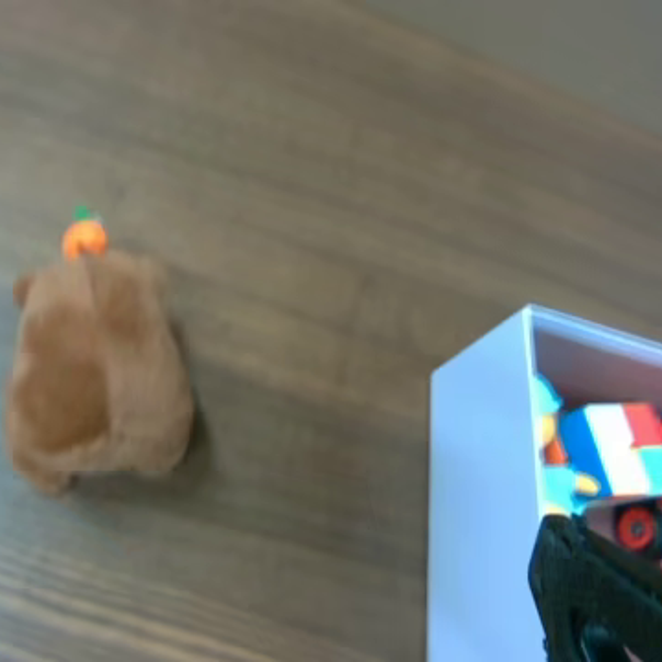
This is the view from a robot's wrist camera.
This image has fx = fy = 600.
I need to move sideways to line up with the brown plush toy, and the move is six centimetres left.
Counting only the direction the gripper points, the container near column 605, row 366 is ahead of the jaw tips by twenty-one centimetres.
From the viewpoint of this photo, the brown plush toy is twenty-three centimetres away.
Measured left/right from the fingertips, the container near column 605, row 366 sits twenty centimetres right.
